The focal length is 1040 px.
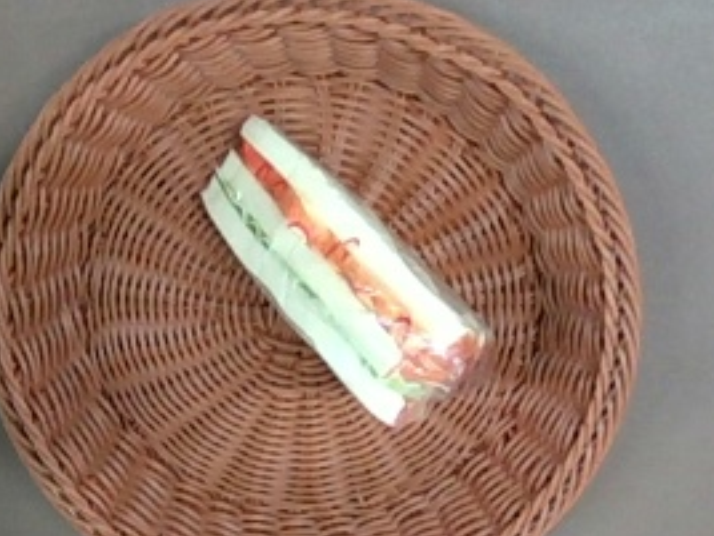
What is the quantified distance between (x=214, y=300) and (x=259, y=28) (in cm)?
13.0

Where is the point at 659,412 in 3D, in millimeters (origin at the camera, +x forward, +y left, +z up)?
(523, -151, -73)

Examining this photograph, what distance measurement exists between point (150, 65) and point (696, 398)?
30.7 centimetres

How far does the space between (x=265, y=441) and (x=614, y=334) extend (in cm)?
17.8

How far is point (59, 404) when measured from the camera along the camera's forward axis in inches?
19.16

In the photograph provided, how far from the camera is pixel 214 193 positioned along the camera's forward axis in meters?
0.465

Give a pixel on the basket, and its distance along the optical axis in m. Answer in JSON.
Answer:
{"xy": [102, 326], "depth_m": 0.502}

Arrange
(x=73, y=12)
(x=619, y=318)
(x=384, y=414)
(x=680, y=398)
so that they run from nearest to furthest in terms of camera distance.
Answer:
(x=384, y=414) < (x=619, y=318) < (x=73, y=12) < (x=680, y=398)

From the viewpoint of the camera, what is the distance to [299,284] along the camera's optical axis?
41.9 centimetres

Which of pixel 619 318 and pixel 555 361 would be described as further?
pixel 555 361

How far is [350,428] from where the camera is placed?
0.511 meters

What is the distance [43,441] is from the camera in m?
0.473

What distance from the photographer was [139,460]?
0.511 meters

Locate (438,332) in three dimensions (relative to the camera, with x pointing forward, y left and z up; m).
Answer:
(0.389, -0.030, -0.025)

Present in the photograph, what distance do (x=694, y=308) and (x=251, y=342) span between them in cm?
21.5

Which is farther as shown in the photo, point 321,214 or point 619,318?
point 619,318

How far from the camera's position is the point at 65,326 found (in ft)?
1.615

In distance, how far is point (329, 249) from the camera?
1.364 ft
